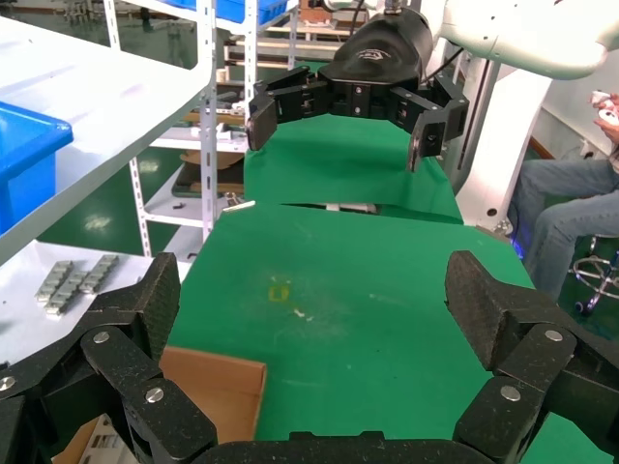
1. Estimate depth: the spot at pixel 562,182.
6.4 feet
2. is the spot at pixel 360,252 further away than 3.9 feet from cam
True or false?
false
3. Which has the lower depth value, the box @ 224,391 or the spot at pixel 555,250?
the box @ 224,391
